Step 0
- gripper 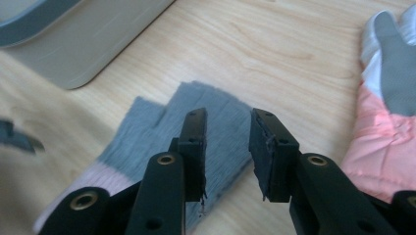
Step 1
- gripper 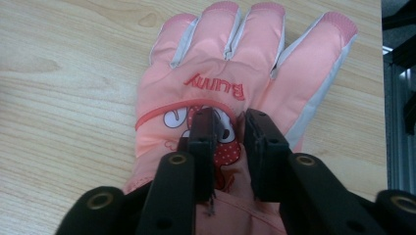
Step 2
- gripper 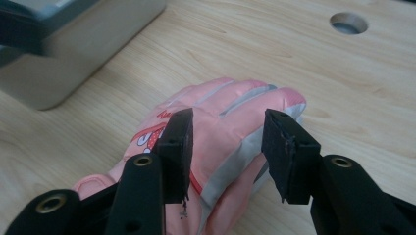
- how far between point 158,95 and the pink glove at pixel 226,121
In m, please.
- Roughly 0.16 metres.
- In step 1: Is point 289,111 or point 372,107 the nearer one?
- Point 289,111.
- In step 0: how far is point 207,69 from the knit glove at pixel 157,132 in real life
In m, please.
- Roughly 0.08 metres.
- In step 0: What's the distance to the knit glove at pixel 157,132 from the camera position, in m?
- Roughly 0.19 metres.
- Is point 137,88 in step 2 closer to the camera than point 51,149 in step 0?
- No.
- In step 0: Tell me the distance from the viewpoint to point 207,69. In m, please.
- Roughly 0.22 metres.
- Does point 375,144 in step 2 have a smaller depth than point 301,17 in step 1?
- No.
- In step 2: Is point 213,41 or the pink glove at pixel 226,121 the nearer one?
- The pink glove at pixel 226,121.
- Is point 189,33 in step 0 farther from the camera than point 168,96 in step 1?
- Yes.
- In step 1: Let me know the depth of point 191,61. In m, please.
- Roughly 0.11 metres.
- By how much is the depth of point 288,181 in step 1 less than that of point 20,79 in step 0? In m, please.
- 0.18 metres.
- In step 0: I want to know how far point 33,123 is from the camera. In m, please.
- Roughly 0.22 metres.
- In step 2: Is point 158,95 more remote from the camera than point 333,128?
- Yes.
